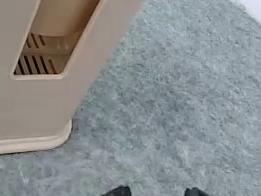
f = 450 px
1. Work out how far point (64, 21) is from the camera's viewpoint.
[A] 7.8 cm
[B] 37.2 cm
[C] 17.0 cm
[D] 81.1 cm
C
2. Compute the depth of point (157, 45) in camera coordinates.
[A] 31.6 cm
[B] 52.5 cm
A
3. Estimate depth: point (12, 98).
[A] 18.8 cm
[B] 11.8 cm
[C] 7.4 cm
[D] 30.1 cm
A
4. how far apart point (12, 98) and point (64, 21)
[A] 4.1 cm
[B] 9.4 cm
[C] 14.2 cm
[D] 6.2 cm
A
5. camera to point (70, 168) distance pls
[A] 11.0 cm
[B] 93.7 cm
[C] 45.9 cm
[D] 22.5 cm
D
